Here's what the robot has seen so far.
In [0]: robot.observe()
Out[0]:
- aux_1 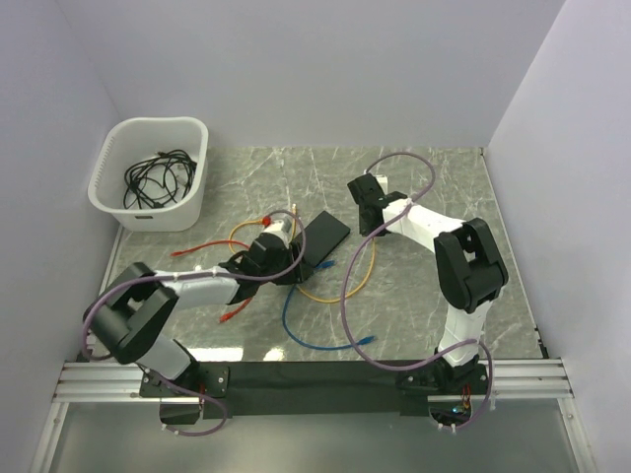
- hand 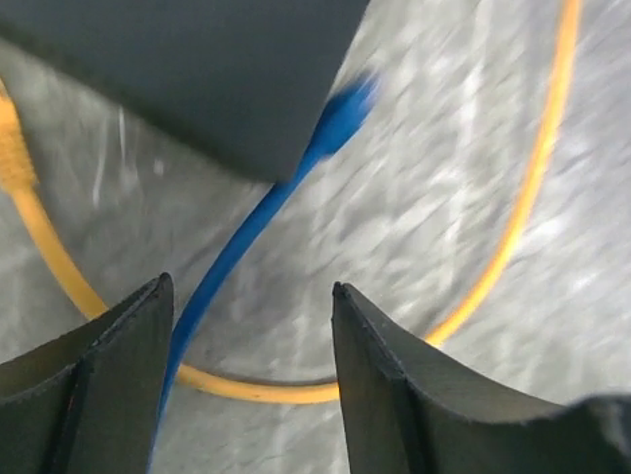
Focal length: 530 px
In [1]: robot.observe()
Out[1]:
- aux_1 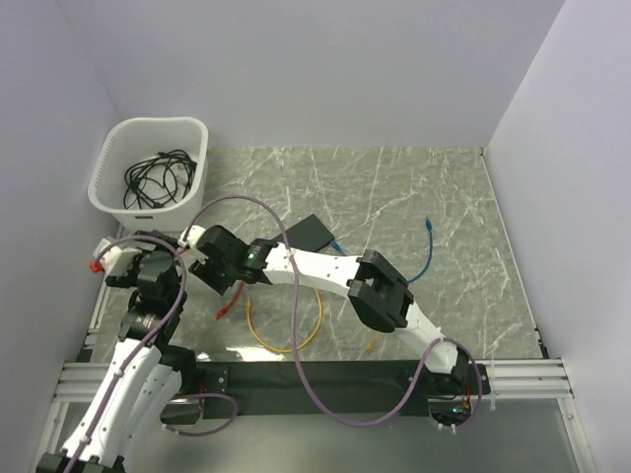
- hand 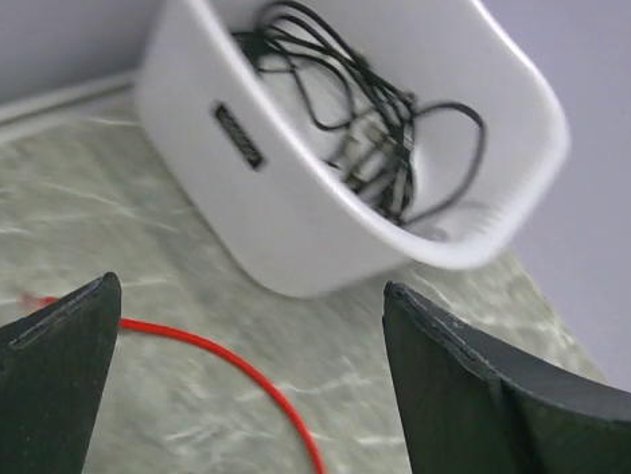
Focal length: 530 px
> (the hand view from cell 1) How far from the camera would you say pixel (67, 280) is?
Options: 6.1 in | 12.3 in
12.3 in
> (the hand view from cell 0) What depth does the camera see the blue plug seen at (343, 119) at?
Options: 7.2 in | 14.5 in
7.2 in
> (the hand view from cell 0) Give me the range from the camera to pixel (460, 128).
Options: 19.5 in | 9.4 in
9.4 in
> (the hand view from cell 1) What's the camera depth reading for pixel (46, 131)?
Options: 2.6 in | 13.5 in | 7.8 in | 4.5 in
13.5 in
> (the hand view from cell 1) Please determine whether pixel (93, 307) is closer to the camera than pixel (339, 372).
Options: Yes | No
Yes
